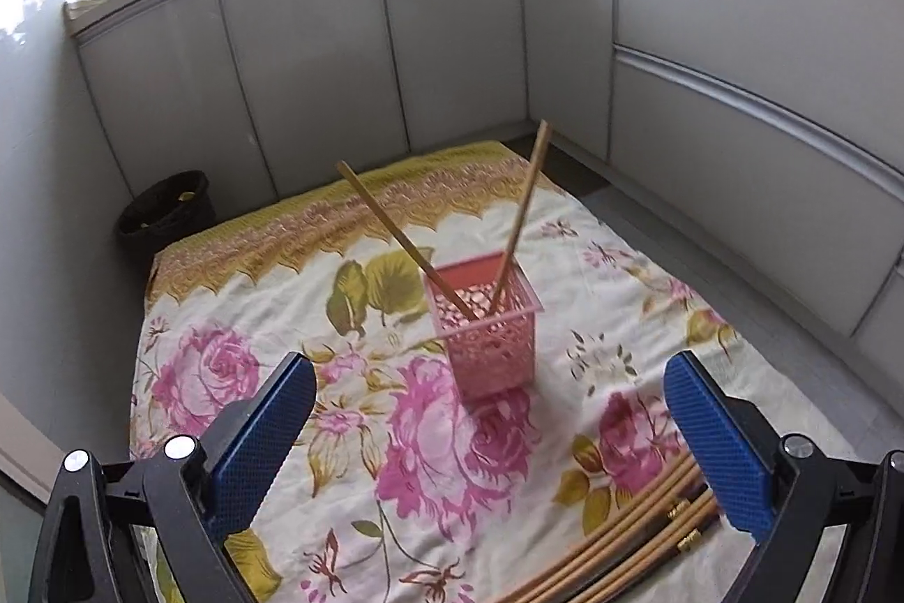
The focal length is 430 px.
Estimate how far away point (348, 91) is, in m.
1.029
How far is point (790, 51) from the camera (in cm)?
51.7
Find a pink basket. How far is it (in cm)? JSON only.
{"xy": [490, 353], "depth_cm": 31.9}
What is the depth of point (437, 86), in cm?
115.2
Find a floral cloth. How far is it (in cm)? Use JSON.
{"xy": [413, 501], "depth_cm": 28.1}
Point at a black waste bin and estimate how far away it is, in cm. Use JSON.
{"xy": [184, 195], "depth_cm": 73.3}
